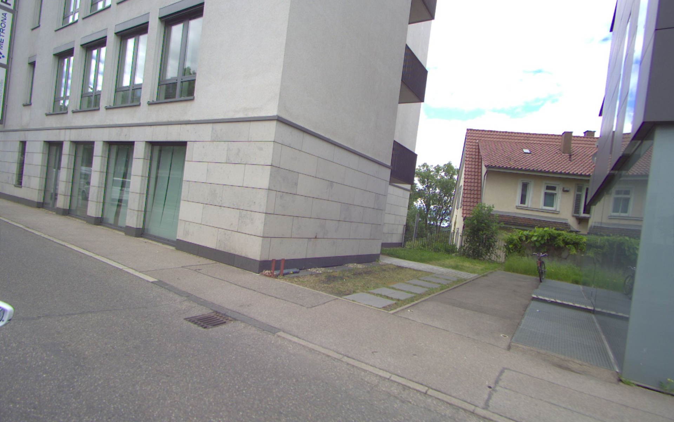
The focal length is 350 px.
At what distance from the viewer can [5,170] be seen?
17.3 metres

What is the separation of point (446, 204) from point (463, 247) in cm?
4618

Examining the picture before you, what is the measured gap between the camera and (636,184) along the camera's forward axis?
18.4 metres

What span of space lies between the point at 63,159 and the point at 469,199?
69.0 ft

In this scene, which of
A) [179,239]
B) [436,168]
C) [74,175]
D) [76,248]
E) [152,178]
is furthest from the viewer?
[436,168]

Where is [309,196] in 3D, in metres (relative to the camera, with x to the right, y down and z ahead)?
(-0.74, -0.57, 8.64)

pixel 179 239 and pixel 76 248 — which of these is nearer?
pixel 76 248

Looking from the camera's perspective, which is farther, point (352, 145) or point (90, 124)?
point (90, 124)

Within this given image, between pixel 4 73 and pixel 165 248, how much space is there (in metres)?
16.8

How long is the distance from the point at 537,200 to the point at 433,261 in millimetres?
10401

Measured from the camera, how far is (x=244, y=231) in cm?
779

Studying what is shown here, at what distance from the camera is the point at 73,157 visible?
13.3m

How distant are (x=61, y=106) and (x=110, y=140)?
5.76 m

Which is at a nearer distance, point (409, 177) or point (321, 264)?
point (321, 264)

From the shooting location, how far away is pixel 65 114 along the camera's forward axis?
1357 centimetres

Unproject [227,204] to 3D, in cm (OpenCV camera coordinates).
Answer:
(-263, -36, 817)

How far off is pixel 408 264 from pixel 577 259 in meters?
9.08

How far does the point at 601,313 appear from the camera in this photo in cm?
799

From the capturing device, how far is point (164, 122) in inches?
383

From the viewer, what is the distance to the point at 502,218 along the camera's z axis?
20.9 meters

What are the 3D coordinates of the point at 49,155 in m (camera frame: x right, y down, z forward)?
(-12.31, -2.66, 14.74)

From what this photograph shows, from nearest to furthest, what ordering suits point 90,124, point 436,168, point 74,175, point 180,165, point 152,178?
point 180,165 → point 152,178 → point 90,124 → point 74,175 → point 436,168

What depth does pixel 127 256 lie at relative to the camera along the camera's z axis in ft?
24.8
